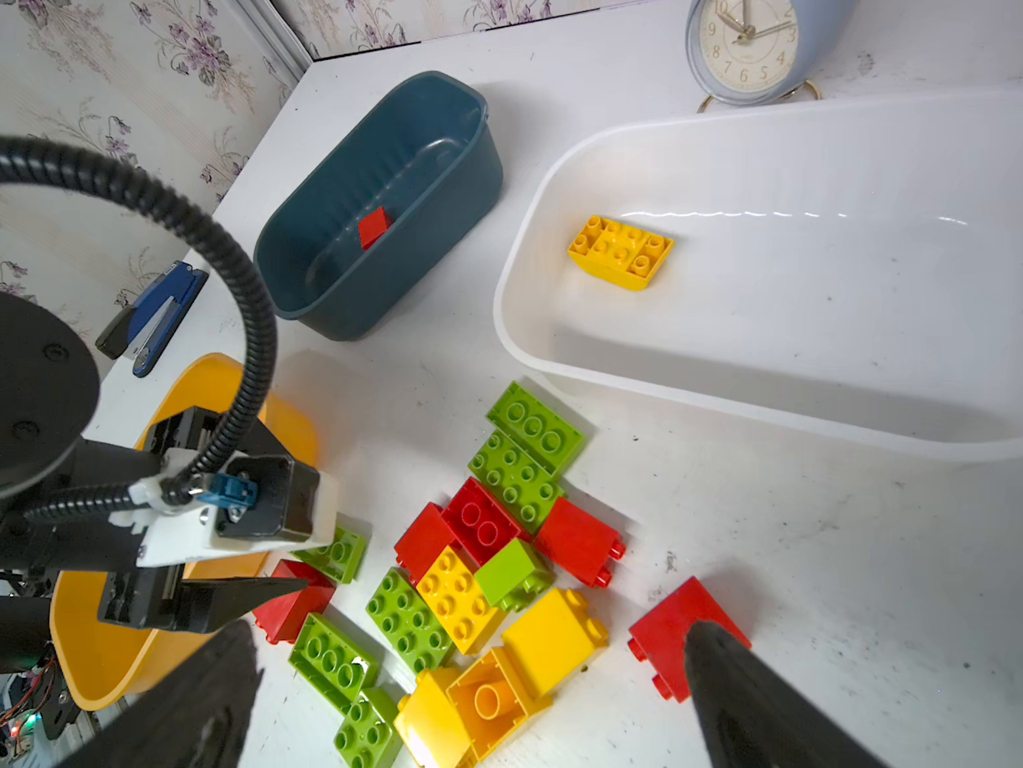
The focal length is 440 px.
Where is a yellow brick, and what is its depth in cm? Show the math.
Position in the image: (557, 636)
Edge pixels: (518, 667), (587, 610)
Apparent span = √((587 − 518)² + (667 − 610)²) = 89 px
Real span ≈ 4.3 cm
Depth = focal length × real span ÷ apparent span = 440 × 4.3 ÷ 89 = 21.3 cm
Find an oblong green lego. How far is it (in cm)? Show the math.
Position in the image: (504, 466)
Edge pixels: (482, 446), (548, 513)
Apparent span = √((548 − 482)² + (513 − 446)²) = 94 px
Real span ≈ 6.1 cm
Depth = focal length × real span ÷ apparent span = 440 × 6.1 ÷ 94 = 28.6 cm
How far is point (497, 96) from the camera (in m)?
0.465
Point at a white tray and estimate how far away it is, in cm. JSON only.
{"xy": [863, 302], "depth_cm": 23.6}
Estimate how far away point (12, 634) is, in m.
0.408
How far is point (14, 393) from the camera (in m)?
0.135
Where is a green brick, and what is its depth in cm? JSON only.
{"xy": [399, 611], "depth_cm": 28.3}
